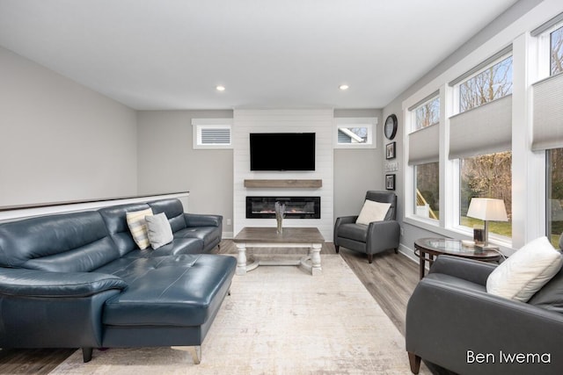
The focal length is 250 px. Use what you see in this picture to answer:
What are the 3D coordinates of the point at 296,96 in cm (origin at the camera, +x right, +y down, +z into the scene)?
(25, -156, 422)

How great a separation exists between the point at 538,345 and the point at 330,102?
414 centimetres

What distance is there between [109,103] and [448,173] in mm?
5382

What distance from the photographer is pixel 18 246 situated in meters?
1.68

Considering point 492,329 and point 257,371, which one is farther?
point 257,371

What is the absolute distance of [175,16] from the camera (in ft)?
7.18

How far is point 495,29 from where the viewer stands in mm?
2271

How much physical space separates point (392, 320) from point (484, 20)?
9.24 ft

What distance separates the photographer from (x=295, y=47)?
2695mm

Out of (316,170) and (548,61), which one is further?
(316,170)

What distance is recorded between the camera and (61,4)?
6.70ft

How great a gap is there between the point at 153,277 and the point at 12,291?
2.33ft

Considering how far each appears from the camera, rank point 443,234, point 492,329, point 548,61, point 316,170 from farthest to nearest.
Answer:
1. point 316,170
2. point 443,234
3. point 548,61
4. point 492,329

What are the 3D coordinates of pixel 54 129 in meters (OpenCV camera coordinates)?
(-3.02, -0.77, 3.29)

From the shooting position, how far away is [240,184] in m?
4.93

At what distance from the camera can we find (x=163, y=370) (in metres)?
1.52

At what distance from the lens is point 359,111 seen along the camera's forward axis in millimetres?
5043

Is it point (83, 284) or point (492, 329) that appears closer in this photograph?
point (492, 329)

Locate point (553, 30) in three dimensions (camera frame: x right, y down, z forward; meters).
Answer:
(2.07, -1.19, 1.88)

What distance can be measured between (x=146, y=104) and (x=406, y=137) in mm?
4719

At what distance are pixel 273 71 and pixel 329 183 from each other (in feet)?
7.97

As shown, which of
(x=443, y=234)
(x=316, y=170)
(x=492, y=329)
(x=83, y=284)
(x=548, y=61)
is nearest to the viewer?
(x=492, y=329)

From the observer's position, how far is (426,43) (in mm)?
2635
